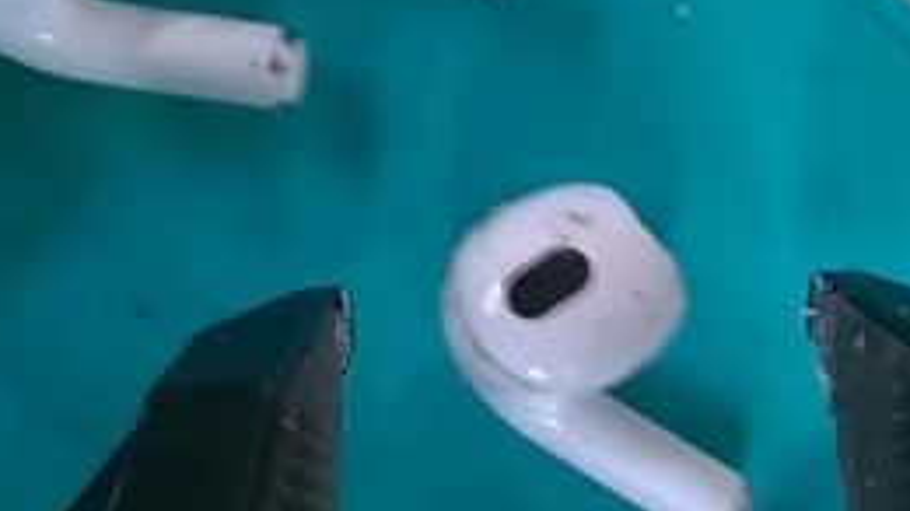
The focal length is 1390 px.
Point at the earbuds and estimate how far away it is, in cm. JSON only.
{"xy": [579, 334], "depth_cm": 10.8}
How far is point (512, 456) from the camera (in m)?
0.125
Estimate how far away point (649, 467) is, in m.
0.116
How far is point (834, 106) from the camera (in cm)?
12.5
